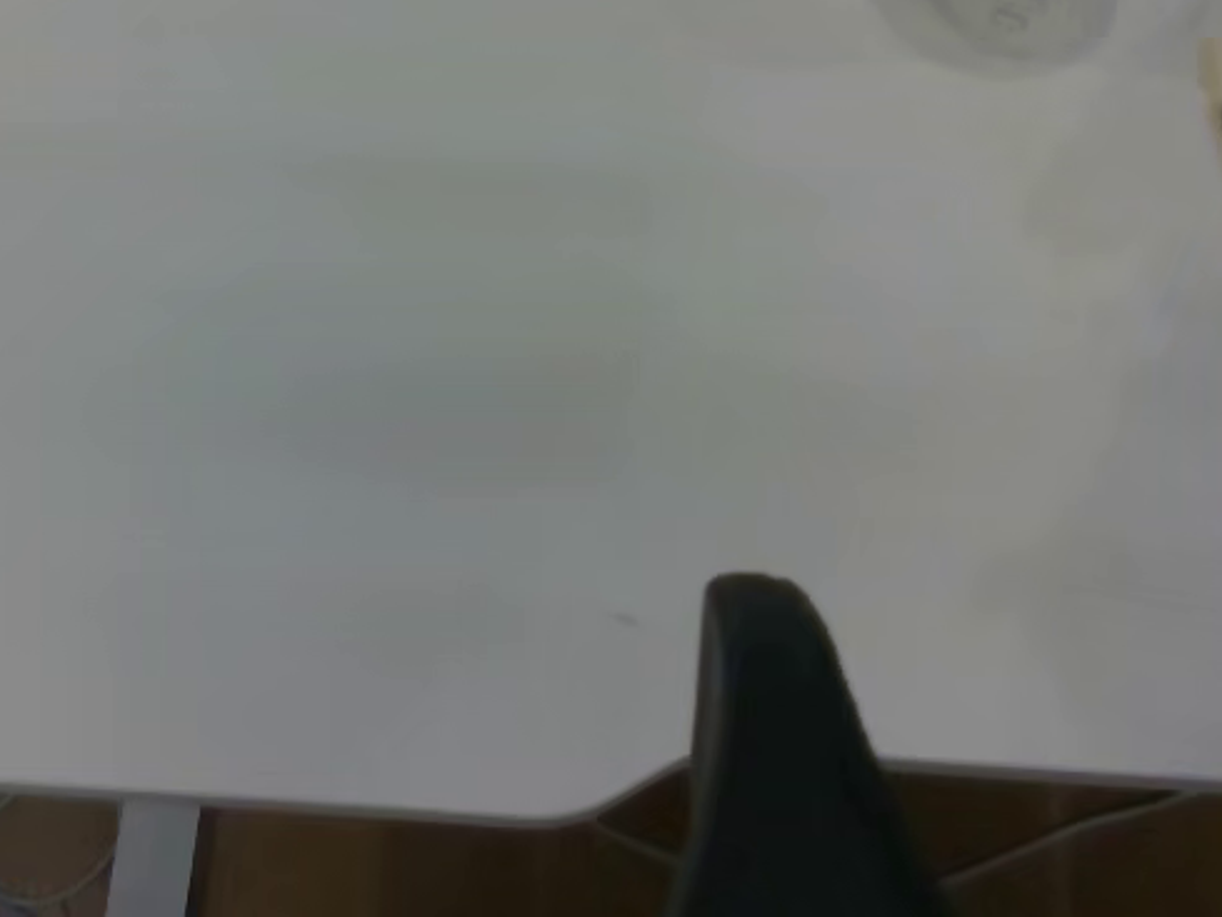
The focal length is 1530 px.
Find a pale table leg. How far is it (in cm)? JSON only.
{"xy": [151, 873], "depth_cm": 119.5}
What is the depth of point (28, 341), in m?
0.51
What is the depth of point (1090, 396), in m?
0.49
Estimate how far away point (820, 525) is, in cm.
47.6
